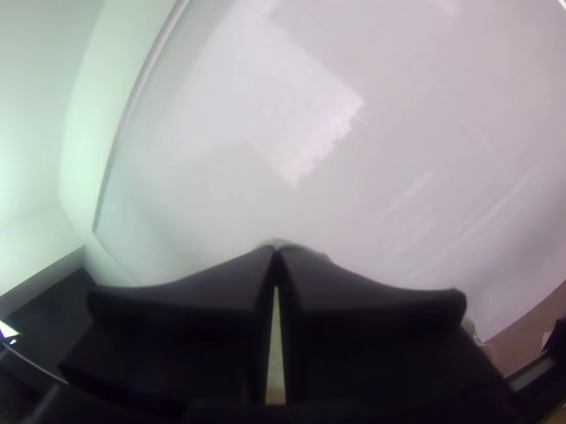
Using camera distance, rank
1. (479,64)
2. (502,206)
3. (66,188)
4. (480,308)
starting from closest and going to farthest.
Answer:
(479,64) < (502,206) < (480,308) < (66,188)

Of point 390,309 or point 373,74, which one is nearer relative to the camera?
point 390,309

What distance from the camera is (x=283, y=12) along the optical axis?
0.48 metres

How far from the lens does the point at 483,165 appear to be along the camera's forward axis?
46.8 cm

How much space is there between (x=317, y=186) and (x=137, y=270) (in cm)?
87.1

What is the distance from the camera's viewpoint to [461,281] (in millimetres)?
576

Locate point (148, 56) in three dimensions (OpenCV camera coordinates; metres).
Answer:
(-0.400, -0.450, 0.627)

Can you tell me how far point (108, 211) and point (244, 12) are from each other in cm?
91.5

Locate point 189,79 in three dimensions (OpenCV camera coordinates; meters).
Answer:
(-0.250, -0.345, 0.620)

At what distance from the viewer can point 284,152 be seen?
24.29 inches

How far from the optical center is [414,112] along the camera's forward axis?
1.597 feet

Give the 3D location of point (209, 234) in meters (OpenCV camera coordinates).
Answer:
(-0.219, 0.070, 0.788)

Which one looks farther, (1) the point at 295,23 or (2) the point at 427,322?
(1) the point at 295,23

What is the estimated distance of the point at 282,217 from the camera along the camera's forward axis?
0.68 meters

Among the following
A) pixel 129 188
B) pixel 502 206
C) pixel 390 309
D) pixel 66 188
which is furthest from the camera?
pixel 66 188

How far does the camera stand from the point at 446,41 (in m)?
0.40

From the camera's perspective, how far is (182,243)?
2.765ft

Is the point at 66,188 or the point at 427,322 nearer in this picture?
the point at 427,322

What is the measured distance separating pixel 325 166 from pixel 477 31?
1.571 ft

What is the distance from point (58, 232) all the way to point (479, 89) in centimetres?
173.5

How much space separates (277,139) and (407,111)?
0.30 meters

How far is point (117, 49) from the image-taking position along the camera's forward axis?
65.2 cm

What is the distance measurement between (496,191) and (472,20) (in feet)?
1.26
